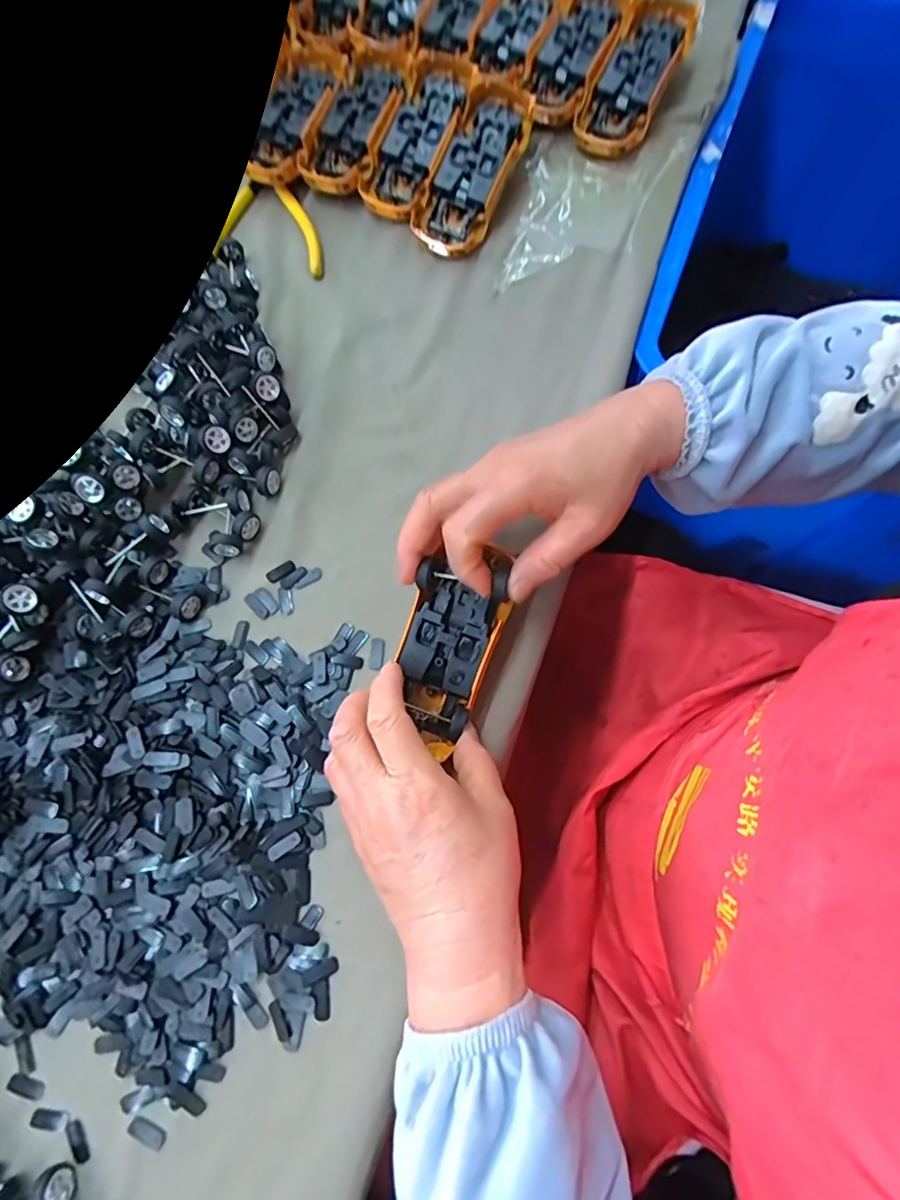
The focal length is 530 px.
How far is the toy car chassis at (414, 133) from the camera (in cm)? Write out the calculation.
Opposite edges: (452, 67), (377, 214)
Real span ~ 13.4 cm
Span in pixels = sqrt((452 - 377)**2 + (214 - 67)**2) = 165 px
Depth = focal length * real span / span in pixels = 530 * 13.4 / 165 = 43.0 cm
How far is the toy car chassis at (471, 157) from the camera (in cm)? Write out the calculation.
Opposite edges: (513, 89), (433, 253)
Real span ~ 14.3 cm
Span in pixels = sqrt((513 - 433)**2 + (253 - 89)**2) = 182 px
Depth = focal length * real span / span in pixels = 530 * 14.3 / 182 = 41.6 cm
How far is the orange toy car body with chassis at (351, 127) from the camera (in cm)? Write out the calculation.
Opposite edges: (379, 62), (316, 191)
Real span ~ 11.9 cm
Span in pixels = sqrt((379 - 316)**2 + (191 - 62)**2) = 144 px
Depth = focal length * real span / span in pixels = 530 * 11.9 / 144 = 43.8 cm
